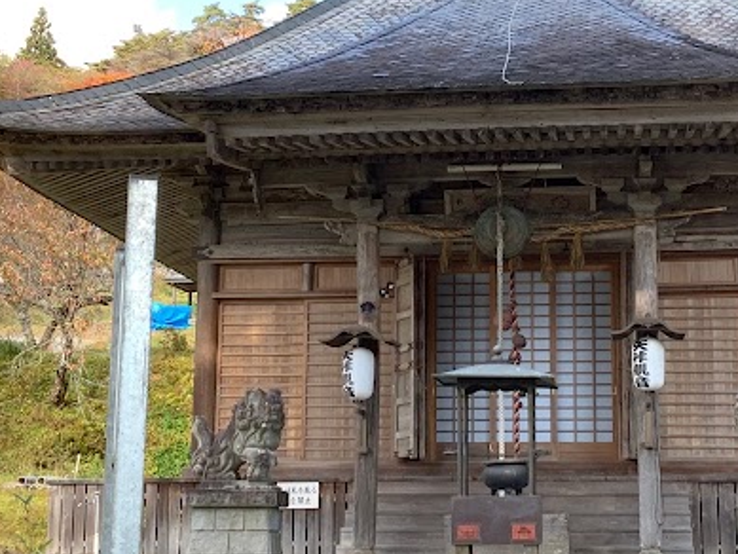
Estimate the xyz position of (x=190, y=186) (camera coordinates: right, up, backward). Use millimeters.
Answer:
(-1902, 969, -13529)

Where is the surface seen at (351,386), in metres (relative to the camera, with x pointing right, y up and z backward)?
(-0.15, -0.98, -11.33)

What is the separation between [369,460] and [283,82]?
353 cm

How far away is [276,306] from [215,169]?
1598 mm

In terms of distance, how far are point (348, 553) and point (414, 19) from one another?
18.6ft

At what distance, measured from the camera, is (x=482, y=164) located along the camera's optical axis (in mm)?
11679

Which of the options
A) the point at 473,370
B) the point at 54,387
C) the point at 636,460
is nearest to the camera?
the point at 473,370

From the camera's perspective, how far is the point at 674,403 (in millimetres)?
12491

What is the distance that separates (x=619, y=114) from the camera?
10.3 meters

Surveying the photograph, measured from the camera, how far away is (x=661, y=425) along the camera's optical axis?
12.4 m

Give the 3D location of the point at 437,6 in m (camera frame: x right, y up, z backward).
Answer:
(0.77, 3.04, -13.96)

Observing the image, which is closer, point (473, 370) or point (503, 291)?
point (473, 370)

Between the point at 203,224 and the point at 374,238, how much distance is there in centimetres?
237

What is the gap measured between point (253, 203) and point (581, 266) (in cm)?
348

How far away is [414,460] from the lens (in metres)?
12.8

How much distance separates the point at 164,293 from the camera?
4266 cm

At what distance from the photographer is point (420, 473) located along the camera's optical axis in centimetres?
1285

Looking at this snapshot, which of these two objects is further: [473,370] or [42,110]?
[42,110]

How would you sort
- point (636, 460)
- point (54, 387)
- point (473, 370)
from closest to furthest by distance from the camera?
point (473, 370), point (636, 460), point (54, 387)

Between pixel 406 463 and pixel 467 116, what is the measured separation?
4038 millimetres

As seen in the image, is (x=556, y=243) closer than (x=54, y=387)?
Yes

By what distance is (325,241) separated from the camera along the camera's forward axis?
1321 cm

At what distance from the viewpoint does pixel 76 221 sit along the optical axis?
89.4ft
